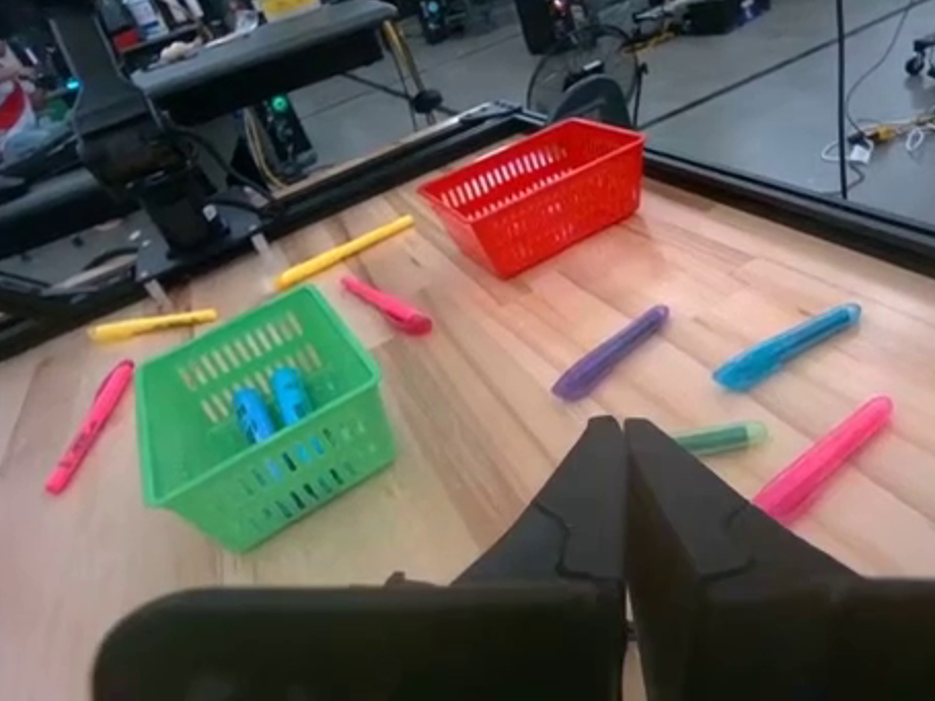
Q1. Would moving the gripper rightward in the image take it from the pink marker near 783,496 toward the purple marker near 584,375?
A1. no

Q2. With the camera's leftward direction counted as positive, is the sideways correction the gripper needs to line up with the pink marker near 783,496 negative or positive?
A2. negative

